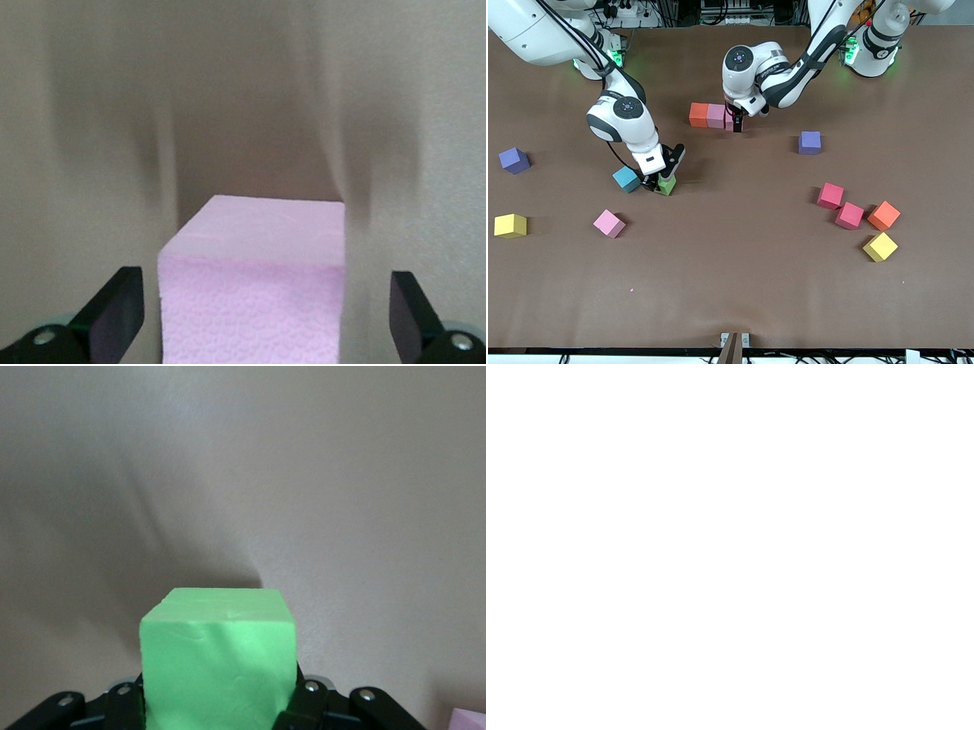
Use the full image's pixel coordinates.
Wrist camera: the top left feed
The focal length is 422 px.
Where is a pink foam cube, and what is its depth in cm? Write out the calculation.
Pixel: (251, 291)
Endpoints: (159, 292), (342, 292)
Size in pixels = 342 - 159 = 183 px
True size ≈ 5.5 cm
Distance from the camera = focal length * true size / size in pixels = 422 * 5.5 / 183 = 12.7 cm
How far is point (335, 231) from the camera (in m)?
0.148
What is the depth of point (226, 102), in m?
0.181
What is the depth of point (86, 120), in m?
0.191
